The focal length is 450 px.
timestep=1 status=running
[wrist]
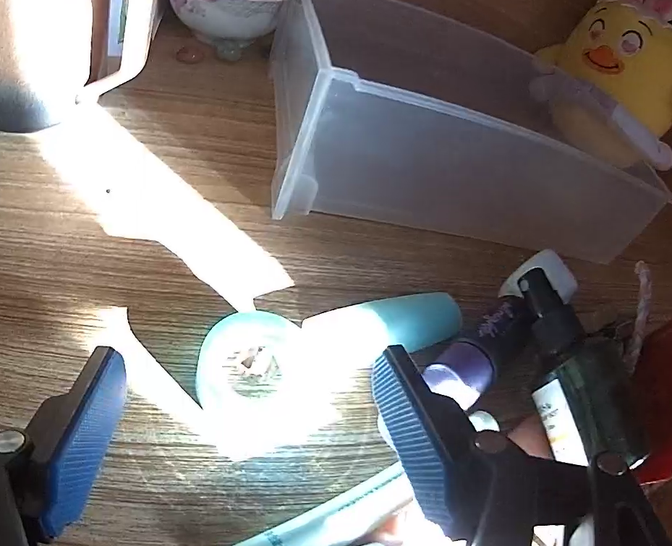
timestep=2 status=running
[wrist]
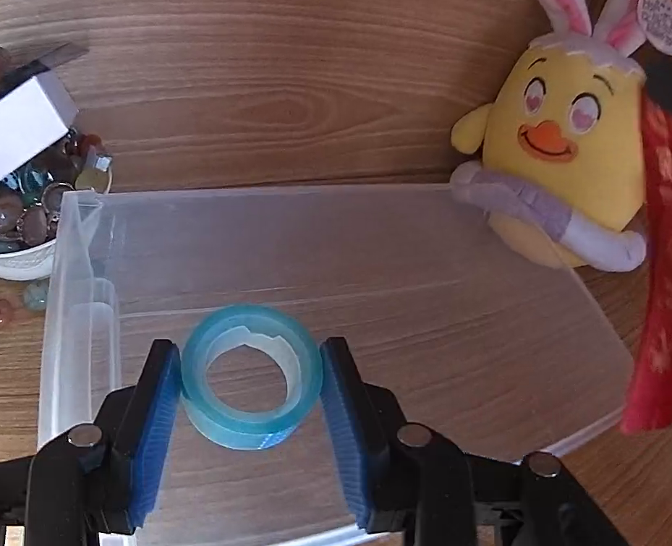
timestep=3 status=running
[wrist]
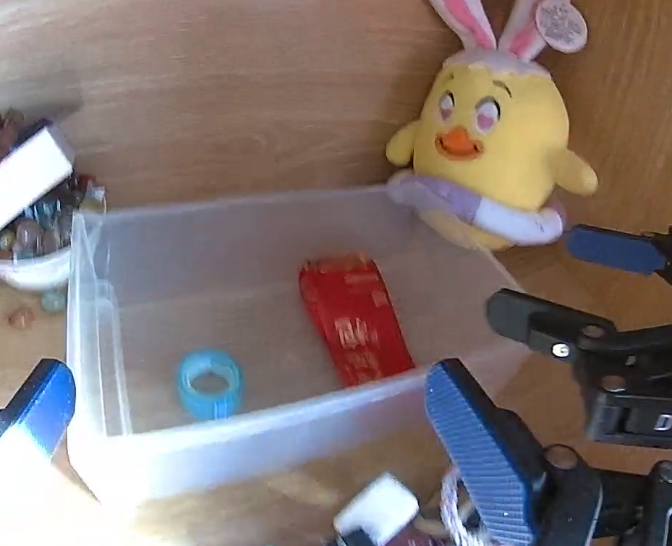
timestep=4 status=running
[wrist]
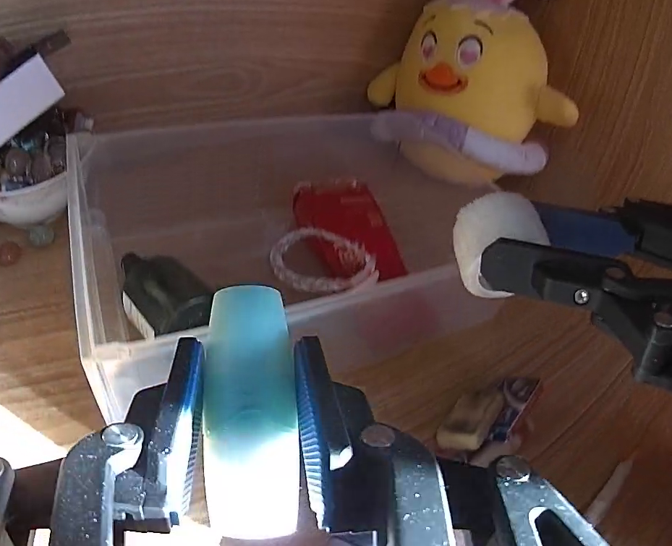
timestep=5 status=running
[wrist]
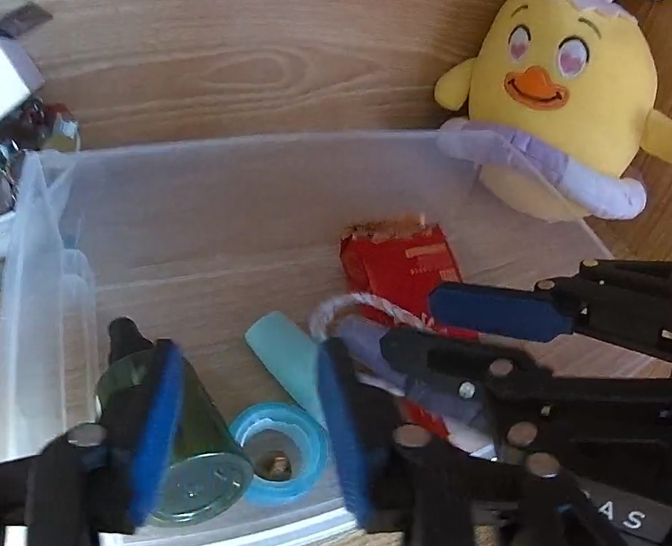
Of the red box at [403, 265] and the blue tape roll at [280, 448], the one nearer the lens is the blue tape roll.
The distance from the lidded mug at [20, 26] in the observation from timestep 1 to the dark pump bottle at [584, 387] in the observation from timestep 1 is 27.5 centimetres.
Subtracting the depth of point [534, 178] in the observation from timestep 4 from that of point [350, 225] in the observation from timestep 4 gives -14.1 centimetres.
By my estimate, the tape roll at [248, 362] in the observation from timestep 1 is 15.3 centimetres from the camera.
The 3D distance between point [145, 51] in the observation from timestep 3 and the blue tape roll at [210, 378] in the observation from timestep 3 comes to 24.1 centimetres.
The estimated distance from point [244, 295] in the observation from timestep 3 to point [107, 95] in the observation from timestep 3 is 18.8 centimetres.
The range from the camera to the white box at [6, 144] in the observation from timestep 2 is 16.1 centimetres.
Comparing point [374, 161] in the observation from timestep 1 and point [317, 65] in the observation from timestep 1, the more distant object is point [374, 161] in the observation from timestep 1.
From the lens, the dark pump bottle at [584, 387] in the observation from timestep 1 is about 14.7 centimetres away.
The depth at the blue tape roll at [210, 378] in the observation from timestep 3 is 25.4 centimetres.
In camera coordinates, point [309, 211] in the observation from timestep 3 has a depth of 30.8 centimetres.
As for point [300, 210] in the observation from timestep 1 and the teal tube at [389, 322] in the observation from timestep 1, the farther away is point [300, 210] in the observation from timestep 1.
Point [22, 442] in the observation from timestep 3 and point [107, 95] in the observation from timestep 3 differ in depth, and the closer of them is point [22, 442] in the observation from timestep 3.
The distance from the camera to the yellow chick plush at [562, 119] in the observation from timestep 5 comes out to 25.2 centimetres.
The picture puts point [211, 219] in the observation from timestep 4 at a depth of 30.6 centimetres.
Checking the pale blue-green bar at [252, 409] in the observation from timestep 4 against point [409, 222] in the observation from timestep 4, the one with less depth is the pale blue-green bar at [252, 409] in the observation from timestep 4.
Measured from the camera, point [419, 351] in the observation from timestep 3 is 31.4 centimetres away.
